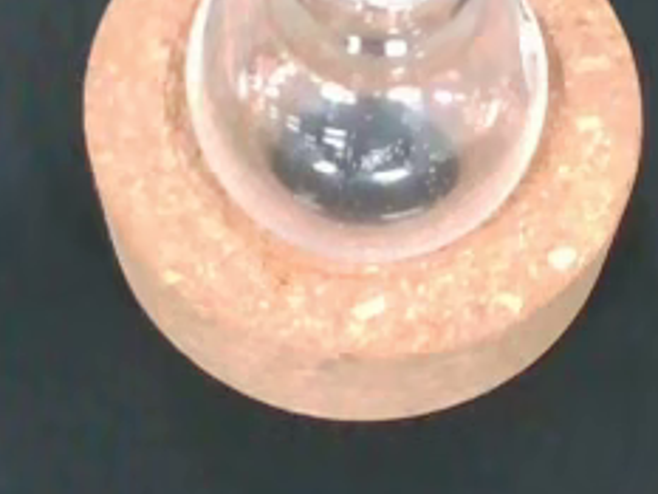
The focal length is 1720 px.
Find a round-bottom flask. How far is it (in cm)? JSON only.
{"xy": [365, 52], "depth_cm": 21.7}
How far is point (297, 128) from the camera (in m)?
0.23
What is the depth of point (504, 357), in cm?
24.8
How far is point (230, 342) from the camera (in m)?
0.24
